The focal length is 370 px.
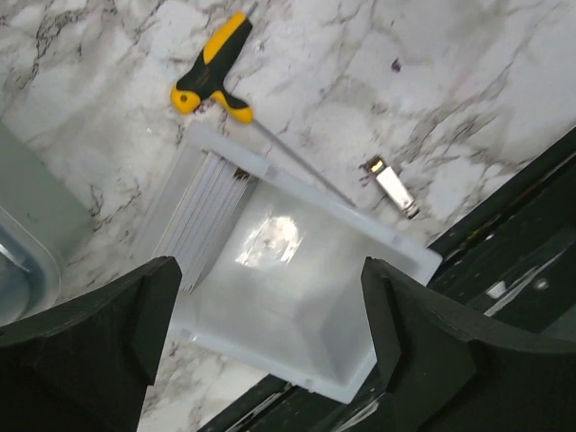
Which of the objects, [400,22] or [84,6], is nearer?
[84,6]

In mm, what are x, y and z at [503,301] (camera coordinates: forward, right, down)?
(351, 205, 81)

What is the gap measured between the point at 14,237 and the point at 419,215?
28.2 cm

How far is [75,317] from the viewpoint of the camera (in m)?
0.087

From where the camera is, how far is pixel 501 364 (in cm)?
5.6

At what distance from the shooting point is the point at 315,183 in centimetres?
29.7

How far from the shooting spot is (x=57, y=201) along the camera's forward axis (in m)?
0.234

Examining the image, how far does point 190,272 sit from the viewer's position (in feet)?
0.801

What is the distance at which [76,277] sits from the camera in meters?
0.287

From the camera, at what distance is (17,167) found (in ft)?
0.710

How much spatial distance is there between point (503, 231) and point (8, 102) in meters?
0.406

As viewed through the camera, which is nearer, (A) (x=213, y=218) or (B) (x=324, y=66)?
(A) (x=213, y=218)

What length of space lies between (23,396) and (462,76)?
12.96 inches

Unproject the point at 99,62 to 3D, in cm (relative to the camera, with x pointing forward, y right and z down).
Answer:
(25.4, -13.0, -10.6)

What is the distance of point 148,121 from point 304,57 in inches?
4.83

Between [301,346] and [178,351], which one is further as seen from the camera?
[178,351]

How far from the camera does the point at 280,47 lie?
27.0 centimetres

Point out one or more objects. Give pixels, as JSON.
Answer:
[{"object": "clear plastic tray", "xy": [302, 320]}]
